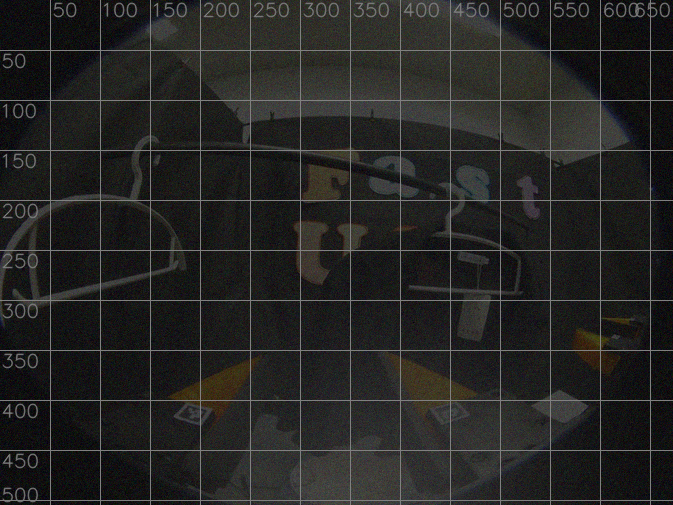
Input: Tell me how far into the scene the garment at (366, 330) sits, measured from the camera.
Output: 335 mm
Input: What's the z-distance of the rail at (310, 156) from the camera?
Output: 237 mm
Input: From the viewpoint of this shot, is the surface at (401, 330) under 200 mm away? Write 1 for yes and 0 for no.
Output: 0
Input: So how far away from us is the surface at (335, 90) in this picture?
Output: 1216 mm
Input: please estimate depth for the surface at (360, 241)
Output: 943 mm
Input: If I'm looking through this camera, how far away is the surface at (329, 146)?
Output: 1034 mm
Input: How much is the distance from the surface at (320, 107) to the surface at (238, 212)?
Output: 960 mm
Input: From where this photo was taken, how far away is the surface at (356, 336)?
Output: 348 mm
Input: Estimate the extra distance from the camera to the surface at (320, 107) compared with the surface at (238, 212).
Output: 197 mm
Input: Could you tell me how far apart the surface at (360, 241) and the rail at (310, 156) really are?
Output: 722 mm
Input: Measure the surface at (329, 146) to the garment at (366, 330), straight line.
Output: 1031 mm
